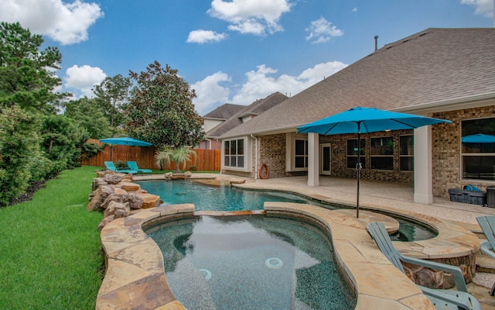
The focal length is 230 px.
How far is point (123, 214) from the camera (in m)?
4.559
